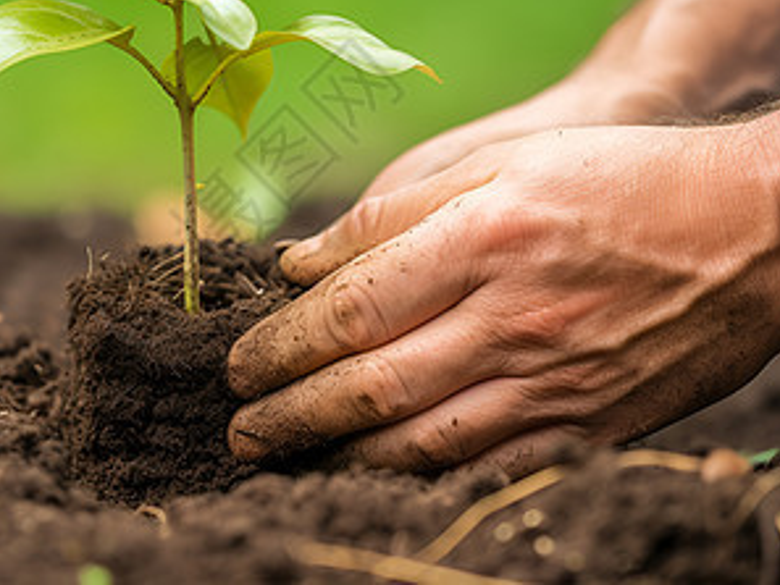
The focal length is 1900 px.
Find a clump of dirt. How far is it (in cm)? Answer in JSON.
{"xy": [161, 371], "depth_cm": 54.4}
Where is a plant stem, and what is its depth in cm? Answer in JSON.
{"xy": [187, 171], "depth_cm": 54.9}
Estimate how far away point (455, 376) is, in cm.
53.3
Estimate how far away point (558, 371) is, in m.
0.533
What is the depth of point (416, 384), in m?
0.530
